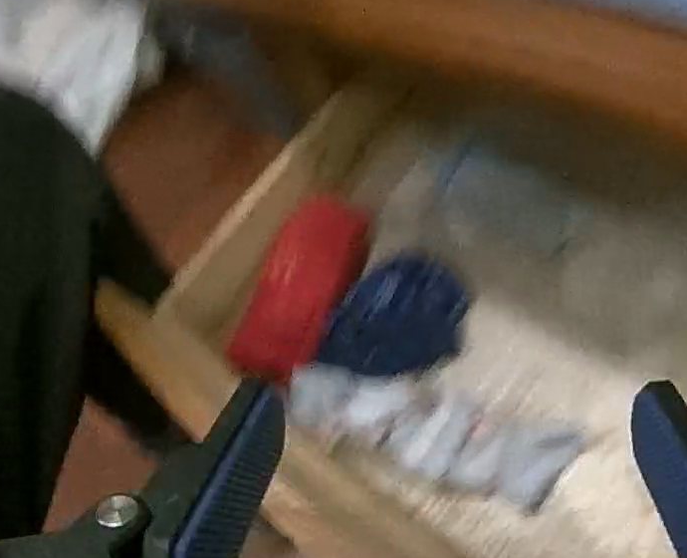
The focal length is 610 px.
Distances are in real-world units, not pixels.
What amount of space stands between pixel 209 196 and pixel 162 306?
60.4 centimetres

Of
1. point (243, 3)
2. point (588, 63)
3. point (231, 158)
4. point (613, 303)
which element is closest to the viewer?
point (588, 63)

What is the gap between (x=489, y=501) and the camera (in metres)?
0.334

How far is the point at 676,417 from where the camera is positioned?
0.300 feet

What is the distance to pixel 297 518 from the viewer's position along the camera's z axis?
26.5 centimetres

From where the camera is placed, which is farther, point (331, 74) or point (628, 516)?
point (331, 74)

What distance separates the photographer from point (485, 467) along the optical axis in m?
0.335

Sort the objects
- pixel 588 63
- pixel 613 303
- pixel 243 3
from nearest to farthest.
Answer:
1. pixel 588 63
2. pixel 243 3
3. pixel 613 303

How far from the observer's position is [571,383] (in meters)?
0.349

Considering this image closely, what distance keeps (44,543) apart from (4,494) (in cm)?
26.9

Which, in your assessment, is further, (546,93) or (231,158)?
(231,158)

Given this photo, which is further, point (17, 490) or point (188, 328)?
point (188, 328)

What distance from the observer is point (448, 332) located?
1.265 feet

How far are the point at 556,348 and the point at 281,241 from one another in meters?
0.198

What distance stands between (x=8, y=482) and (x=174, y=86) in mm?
1067

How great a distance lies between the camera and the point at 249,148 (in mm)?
1011

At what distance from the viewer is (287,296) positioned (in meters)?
0.408

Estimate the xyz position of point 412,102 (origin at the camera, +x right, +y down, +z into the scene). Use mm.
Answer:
(56, -146, 494)

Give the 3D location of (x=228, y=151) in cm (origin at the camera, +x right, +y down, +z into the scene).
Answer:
(-20.2, -21.3, 103.1)

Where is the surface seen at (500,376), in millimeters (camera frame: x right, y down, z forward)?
(96, 61, 370)

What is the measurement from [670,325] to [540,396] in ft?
0.301

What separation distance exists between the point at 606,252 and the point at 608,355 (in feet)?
0.236

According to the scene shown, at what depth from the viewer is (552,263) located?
0.388 m
